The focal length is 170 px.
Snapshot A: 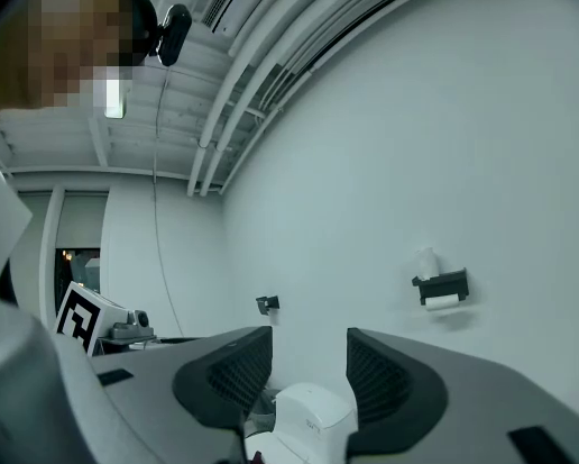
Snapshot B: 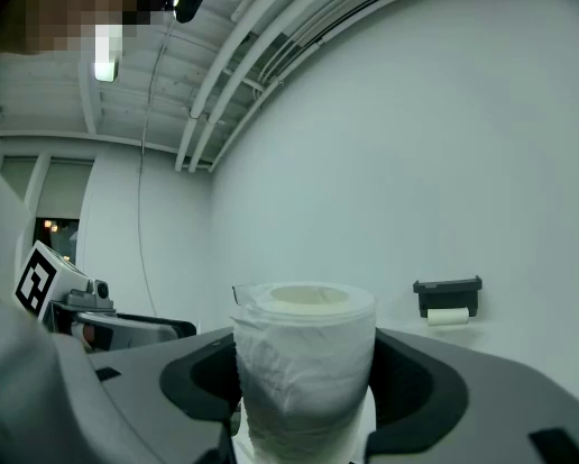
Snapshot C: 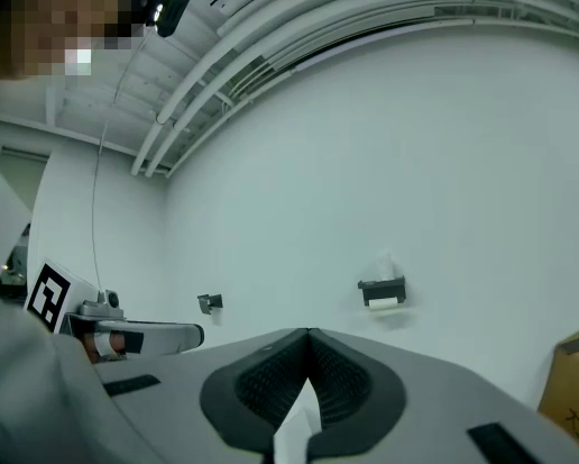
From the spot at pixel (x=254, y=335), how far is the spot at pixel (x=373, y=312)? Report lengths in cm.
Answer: 72.9 cm
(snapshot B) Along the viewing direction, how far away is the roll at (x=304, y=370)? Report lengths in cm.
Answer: 5.6 cm
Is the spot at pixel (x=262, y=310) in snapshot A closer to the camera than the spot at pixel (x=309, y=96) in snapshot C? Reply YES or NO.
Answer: NO
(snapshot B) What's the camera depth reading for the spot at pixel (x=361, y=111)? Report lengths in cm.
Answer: 61.3 cm
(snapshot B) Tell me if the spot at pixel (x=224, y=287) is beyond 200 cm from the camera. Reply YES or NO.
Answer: NO
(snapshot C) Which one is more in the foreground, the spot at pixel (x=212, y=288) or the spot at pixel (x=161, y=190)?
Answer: the spot at pixel (x=212, y=288)
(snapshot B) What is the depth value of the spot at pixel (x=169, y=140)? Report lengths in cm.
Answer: 198.8 cm
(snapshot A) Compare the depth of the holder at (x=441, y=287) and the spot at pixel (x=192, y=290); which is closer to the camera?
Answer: the holder at (x=441, y=287)
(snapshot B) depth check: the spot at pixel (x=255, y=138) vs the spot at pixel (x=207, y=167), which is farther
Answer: the spot at pixel (x=207, y=167)
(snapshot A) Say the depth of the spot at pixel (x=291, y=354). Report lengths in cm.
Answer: 107.6 cm
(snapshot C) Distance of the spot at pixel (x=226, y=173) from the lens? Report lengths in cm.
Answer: 131.0 cm
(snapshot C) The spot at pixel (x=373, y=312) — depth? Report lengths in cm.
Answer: 59.9 cm
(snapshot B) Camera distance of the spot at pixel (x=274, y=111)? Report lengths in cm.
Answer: 120.7 cm
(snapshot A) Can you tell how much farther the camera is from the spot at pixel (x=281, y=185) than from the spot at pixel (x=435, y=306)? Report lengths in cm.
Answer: 90.8 cm
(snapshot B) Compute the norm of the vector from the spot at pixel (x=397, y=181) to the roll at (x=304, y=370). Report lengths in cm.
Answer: 60.6 cm
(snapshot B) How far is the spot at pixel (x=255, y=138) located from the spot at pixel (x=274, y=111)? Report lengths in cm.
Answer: 28.6 cm
